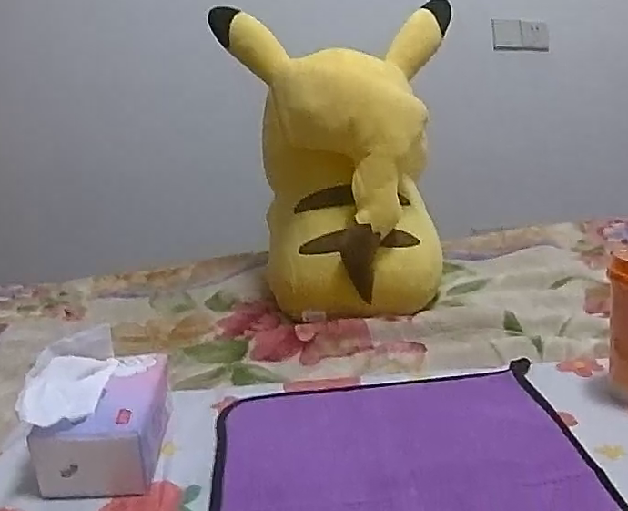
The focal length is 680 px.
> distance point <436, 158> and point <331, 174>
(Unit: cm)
About 113.2 centimetres.
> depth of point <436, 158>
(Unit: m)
About 1.955 metres.
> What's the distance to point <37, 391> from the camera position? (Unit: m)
About 0.509 metres.
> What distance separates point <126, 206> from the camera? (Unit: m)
About 1.888 metres.
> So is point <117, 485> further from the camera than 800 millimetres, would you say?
No.
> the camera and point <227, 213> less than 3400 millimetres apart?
Yes.
